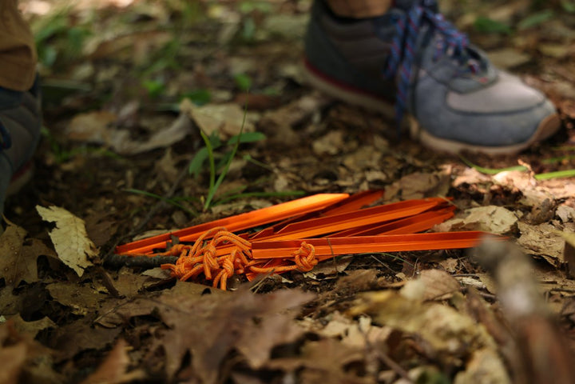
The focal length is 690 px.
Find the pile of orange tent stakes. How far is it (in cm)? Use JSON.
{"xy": [301, 235], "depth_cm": 51.7}
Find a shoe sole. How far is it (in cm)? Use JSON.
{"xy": [411, 122], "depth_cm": 67.3}
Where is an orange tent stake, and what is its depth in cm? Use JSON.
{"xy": [368, 244], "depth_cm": 49.8}
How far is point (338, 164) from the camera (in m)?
0.638
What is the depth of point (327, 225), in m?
0.526
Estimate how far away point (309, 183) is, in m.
0.611
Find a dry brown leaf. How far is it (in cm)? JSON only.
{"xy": [220, 327], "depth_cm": 41.4}
